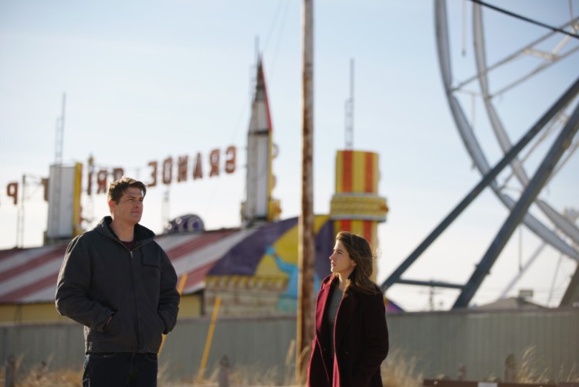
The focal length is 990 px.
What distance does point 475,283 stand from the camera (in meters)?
18.9

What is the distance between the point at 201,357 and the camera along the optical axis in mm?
19172

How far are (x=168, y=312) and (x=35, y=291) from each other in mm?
28036

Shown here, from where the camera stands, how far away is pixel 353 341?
5.88m

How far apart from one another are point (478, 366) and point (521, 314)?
4.21 feet

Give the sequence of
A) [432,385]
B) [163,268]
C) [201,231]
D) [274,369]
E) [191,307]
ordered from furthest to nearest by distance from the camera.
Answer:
1. [201,231]
2. [191,307]
3. [274,369]
4. [432,385]
5. [163,268]

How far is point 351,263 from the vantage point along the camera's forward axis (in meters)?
6.06

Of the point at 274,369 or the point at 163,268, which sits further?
the point at 274,369

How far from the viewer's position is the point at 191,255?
31.0m

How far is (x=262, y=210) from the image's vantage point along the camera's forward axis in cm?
3303

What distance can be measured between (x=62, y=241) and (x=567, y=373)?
3101cm

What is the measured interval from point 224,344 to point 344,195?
11.6 metres

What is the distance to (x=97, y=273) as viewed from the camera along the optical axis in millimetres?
5531

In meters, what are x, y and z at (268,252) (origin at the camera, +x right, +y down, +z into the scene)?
(-0.63, 1.76, 29.28)

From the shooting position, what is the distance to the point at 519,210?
19.0 m

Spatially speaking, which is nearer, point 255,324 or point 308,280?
point 308,280

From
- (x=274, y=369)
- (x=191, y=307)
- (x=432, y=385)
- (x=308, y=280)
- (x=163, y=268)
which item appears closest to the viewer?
(x=163, y=268)

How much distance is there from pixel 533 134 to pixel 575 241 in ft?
24.8

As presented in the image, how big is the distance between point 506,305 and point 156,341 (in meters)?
34.2

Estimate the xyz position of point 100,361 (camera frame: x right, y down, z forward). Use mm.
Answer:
(-1041, 928, 5449)

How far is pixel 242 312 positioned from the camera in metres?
28.6

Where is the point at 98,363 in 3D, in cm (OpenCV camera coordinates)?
(-105, 94, 545)

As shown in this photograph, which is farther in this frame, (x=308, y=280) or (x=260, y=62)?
(x=260, y=62)
